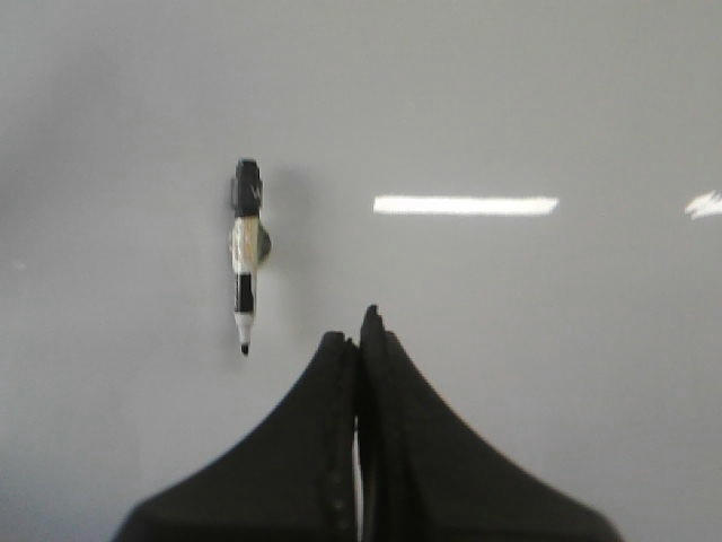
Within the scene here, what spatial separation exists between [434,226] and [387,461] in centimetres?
33.5

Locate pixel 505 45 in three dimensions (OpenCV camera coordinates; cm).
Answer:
(10.5, -14.6, 40.7)

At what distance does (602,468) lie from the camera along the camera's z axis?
41.3 centimetres

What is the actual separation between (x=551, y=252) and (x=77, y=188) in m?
0.35

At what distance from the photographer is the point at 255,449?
0.07m

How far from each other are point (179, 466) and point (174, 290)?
128mm

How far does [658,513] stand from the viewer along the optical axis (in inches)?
16.34

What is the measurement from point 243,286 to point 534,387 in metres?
0.22

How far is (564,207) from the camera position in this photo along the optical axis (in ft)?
1.34

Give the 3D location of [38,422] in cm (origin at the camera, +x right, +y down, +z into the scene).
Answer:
(-23.2, 12.7, 40.0)

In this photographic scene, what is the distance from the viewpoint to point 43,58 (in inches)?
15.68

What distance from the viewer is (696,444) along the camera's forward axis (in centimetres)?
41.4

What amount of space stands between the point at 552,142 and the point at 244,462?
386 mm

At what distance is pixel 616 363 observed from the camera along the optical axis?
16.16 inches

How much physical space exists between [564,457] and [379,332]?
0.36 meters

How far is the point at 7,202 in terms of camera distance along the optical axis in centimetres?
39.6

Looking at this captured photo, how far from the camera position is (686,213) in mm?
411

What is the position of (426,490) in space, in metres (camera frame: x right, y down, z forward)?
(0.007, 0.028, 0.064)
